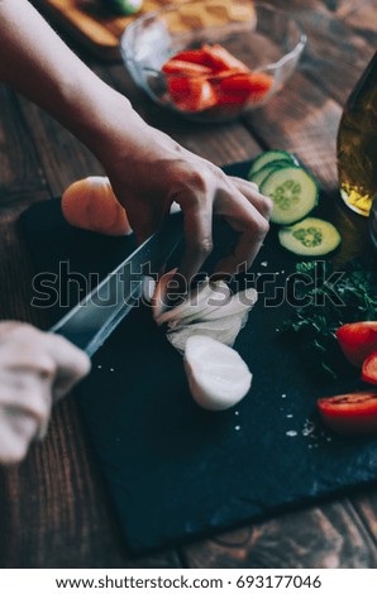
[request] Determine the length of the red tomato at pixel column 246, row 86. Give it in inches. No need to be exact. Leave out the unit.
[reply] 2
[request] Determine the length of the cucumber slice at pixel column 310, row 236. Give it in inches. No need to be exact. Leave out the unit.
[reply] 2
[request] Can you tell me whether the red tomato at pixel column 246, row 86 or the kitchen knife at pixel column 119, row 290 is closer to the camera?
[reply] kitchen knife
[request] Estimate the red tomato at pixel column 246, row 86's real width, not how big it looks in the image. Give it in inches. No need to be exact. Leave out the unit.
[reply] 1
[request] check: width of the onion slice at pixel column 215, row 373 < 5 in? Answer yes or no.
[reply] Yes.
[request] Next, the distance between the kitchen knife at pixel column 119, row 290 and the onion slice at pixel column 215, row 373. Give it in inches. No need to be exact. Leave out the unit.
[reply] 4
[request] depth check: the cucumber slice at pixel column 310, row 236 vs the onion slice at pixel column 215, row 373, which is farther
[reply] cucumber slice
